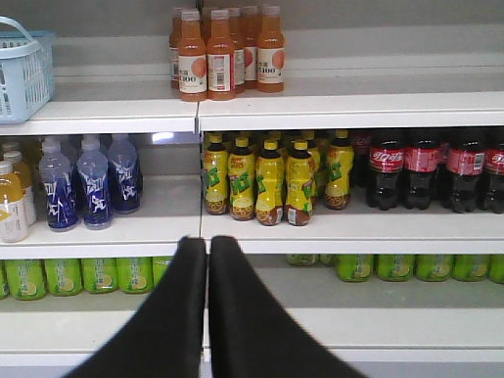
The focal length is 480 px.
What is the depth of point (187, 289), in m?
0.090
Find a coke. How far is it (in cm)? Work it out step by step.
Pixel: (388, 141)
Edge pixels: (370, 167), (401, 170)
Span in the image = √((401 − 370)² + (170 − 167)²) = 31 px
Actual span ≈ 7.1 cm
Distance = focal length × actual span / span in the image = 480 × 7.1 / 31 = 109.9 cm
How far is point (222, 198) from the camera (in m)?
1.188
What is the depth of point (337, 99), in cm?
107.3
